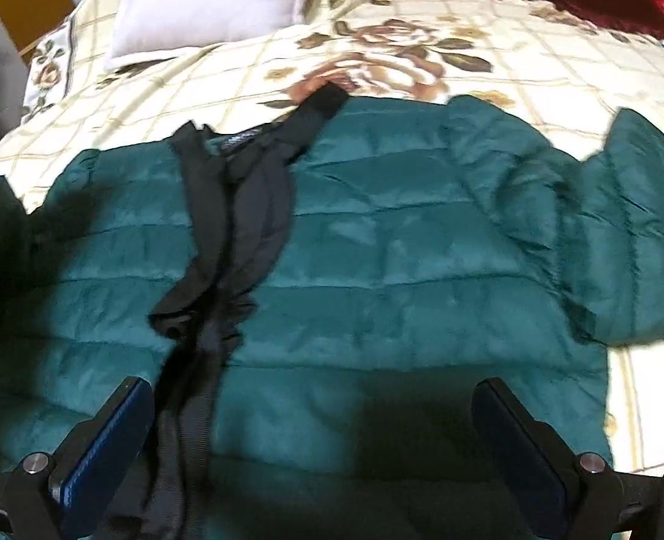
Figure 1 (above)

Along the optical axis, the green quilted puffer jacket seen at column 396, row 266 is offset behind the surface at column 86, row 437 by 14.0 cm.
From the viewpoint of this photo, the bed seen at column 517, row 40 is 41.4 cm away.
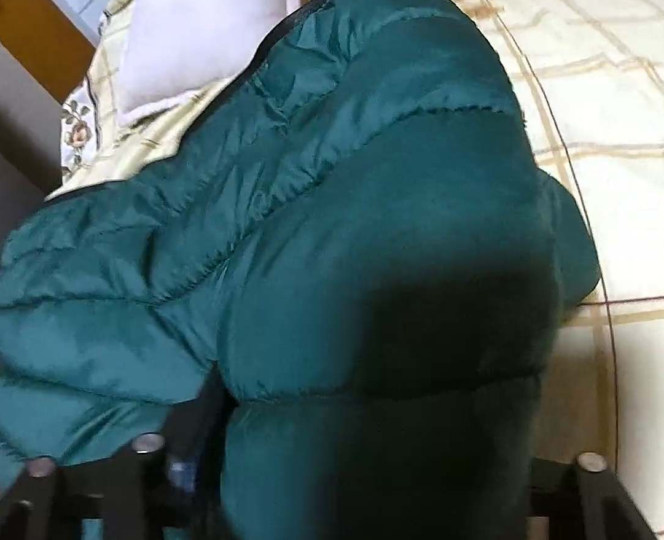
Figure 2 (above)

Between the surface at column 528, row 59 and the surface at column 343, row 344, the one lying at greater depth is the surface at column 528, row 59.
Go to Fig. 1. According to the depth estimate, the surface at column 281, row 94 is 39.4 cm from the camera.
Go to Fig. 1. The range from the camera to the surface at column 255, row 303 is 20.7 cm.
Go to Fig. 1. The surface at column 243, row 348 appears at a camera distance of 19.1 cm.
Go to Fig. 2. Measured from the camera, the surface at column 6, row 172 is 98.5 cm away.
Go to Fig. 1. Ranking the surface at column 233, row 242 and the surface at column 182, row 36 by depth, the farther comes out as the surface at column 182, row 36.
